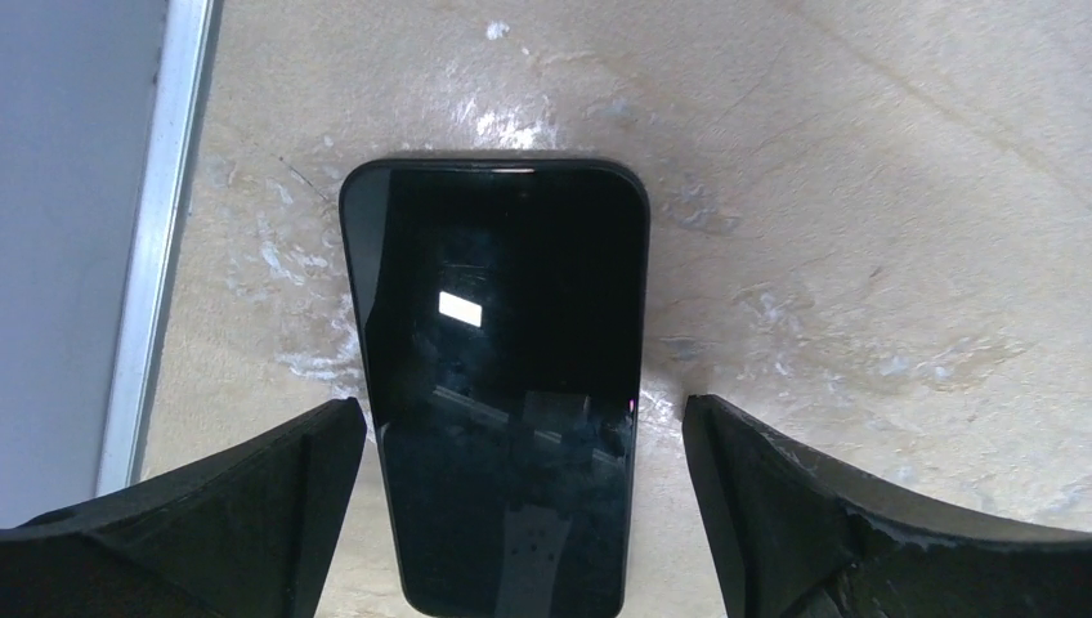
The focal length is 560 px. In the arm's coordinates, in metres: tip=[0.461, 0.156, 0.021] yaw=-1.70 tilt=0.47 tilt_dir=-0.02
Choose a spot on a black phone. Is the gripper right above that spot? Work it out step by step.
Black phone: at (498, 245)
Going straight down, the gripper lands at: (525, 407)
Gap right in the picture ≈ -0.005 m
Gap up in the picture ≈ 0.045 m
Picture right, in the arm's axes = (cos(yaw), sin(yaw)) = (cos(-1.70), sin(-1.70)) = (-0.129, -0.992)
Picture up, in the arm's axes = (-sin(yaw), cos(yaw)) = (0.992, -0.129)
Move = gap right × picture right + gap up × picture up = -0.005 × (-0.129, -0.992) + 0.045 × (0.992, -0.129) = (0.045, -0.001) m
New position = tip + move = (0.461, 0.156) + (0.045, -0.001) = (0.506, 0.155) m
Length of the move = √(0.045² + (-0.001)²) = 0.045 m
Lined up (within 0.02 m)? 0.045 ≥ 0.02, so no
